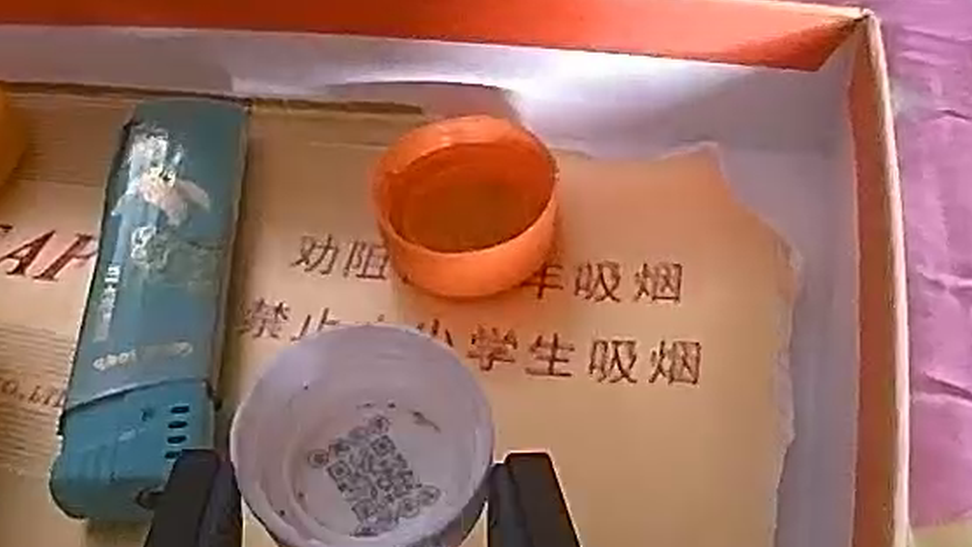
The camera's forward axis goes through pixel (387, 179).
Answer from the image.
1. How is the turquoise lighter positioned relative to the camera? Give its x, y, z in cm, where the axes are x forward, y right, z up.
(15.1, -3.4, -2.9)
